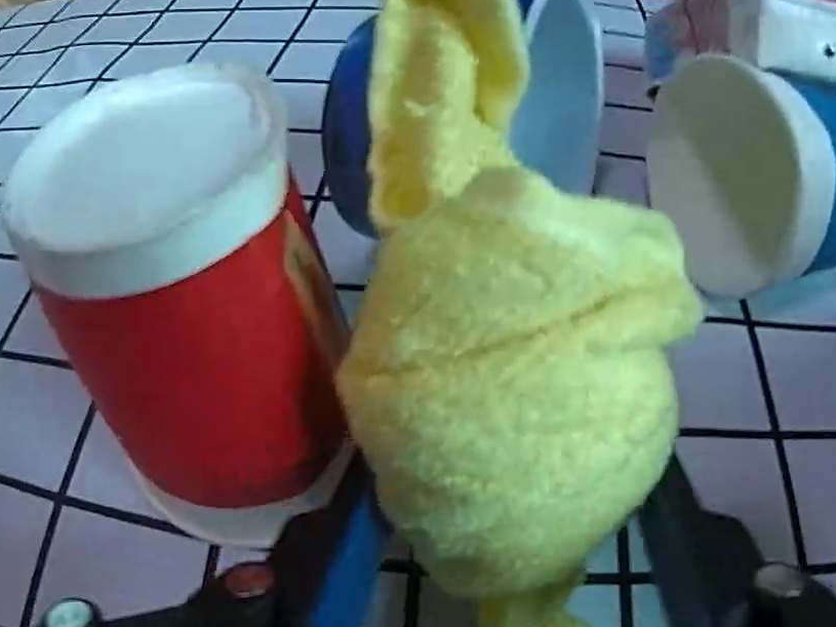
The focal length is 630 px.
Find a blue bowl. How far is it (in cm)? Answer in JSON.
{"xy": [561, 93], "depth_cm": 16.1}
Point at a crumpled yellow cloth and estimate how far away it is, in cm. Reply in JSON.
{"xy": [519, 361], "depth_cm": 8.4}
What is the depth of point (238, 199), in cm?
8.1
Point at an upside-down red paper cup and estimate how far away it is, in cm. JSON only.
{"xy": [181, 300], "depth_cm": 7.9}
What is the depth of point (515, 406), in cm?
8.5
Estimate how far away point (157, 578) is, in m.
0.114
